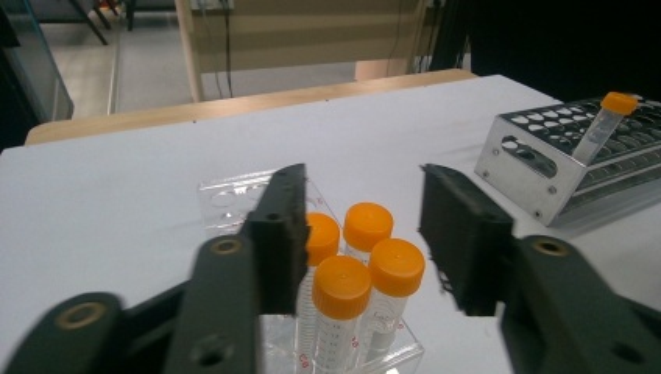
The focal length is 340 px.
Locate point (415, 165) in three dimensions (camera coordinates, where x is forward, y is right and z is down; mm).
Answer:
(400, 101, -25)

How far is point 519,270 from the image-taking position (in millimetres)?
70

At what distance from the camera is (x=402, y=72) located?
1.869 meters

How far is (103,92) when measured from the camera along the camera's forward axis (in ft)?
6.870

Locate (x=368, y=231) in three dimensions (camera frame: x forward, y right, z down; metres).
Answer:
(0.138, 0.016, 0.018)

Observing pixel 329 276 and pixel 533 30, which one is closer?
pixel 329 276

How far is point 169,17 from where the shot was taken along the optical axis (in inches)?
146.36

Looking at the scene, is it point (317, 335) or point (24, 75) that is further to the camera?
point (24, 75)

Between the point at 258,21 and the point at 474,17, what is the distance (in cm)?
94.6

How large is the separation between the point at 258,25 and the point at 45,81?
90.8 centimetres

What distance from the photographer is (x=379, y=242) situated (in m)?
0.133

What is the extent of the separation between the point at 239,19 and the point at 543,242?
161.6 centimetres

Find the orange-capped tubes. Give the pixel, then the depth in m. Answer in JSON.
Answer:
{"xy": [396, 268], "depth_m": 0.123}

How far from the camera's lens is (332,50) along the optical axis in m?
1.676

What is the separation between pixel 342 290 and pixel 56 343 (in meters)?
0.078

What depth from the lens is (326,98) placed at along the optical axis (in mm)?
585

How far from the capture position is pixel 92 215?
301mm

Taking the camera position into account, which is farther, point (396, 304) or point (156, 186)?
point (156, 186)
